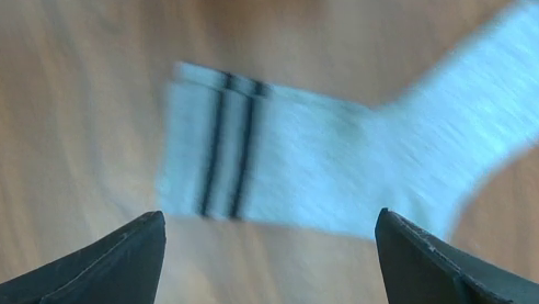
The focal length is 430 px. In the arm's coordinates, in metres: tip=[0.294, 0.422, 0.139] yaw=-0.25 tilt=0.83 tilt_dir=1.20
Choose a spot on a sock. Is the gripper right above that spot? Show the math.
Sock: pixel (259, 152)
Spot straight below the gripper: (245, 185)
Gap right in the image: about 0.008 m
Gap up in the image: about 0.022 m
Image right, in the arm's axes = (cos(yaw), sin(yaw)) = (cos(-0.25), sin(-0.25)) = (0.969, -0.247)
Image up, in the arm's axes = (-sin(yaw), cos(yaw)) = (0.247, 0.969)
Move = gap right * image right + gap up * image up = 0.008 * (0.969, -0.247) + 0.022 * (0.247, 0.969) = (0.013, 0.019) m
New position = tip + move = (0.294, 0.422) + (0.013, 0.019) = (0.307, 0.441) m
Length of the move = sqrt(0.013^2 + 0.019^2) = 0.023 m
Lined up (within 0.02 m)? 0.023 >= 0.02, so no
